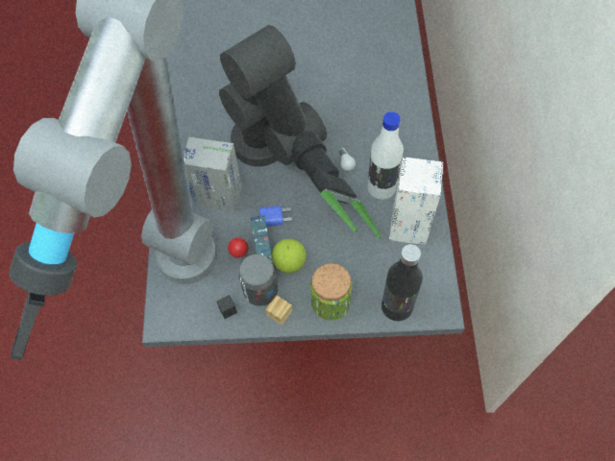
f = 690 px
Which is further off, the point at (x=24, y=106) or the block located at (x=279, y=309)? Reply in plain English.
Checking the point at (x=24, y=106) against the block located at (x=279, y=309), the farther from the camera turns out to be the point at (x=24, y=106).
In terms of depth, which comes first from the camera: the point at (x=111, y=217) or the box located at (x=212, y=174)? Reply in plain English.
When the point at (x=111, y=217) and the box located at (x=212, y=174) are compared by distance to the camera, the closer is the box located at (x=212, y=174).
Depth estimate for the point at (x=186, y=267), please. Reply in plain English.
The range from the camera to the point at (x=186, y=267) is 4.3 ft.
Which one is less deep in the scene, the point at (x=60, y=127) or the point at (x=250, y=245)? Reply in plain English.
In the depth comparison of the point at (x=60, y=127) and the point at (x=250, y=245), the closer one is the point at (x=60, y=127).
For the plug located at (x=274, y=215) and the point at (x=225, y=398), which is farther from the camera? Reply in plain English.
Of the plug located at (x=274, y=215) and the point at (x=225, y=398), the more remote from the camera is the point at (x=225, y=398).
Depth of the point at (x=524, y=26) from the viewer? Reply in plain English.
The point at (x=524, y=26) lies at roughly 4.6 ft from the camera.
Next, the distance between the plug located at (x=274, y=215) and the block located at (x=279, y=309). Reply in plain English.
The plug located at (x=274, y=215) and the block located at (x=279, y=309) sit about 0.7 ft from each other.
